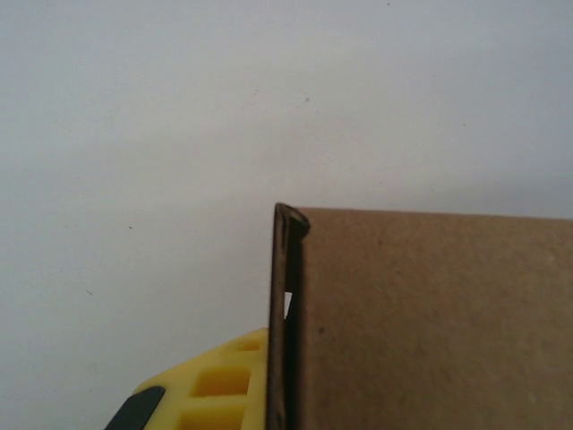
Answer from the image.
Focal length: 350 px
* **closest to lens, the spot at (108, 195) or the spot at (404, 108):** the spot at (108, 195)
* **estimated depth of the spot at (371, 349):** 5.6 cm
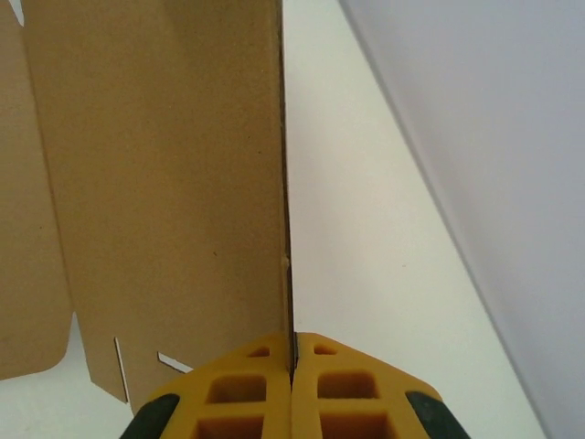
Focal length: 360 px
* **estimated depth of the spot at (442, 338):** 42.3 cm
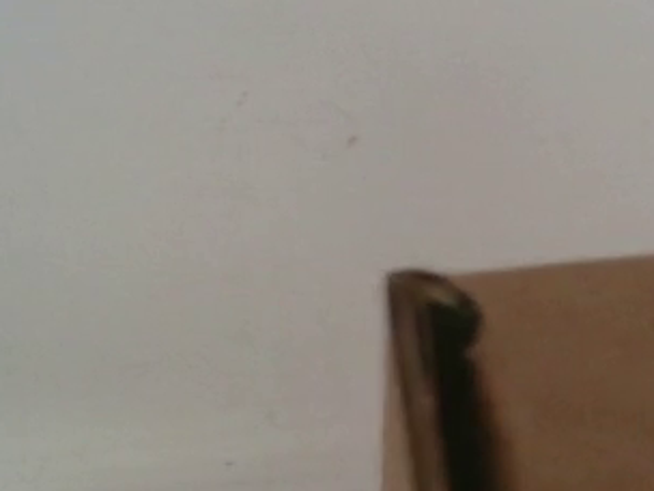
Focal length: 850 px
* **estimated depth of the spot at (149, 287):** 26.3 cm
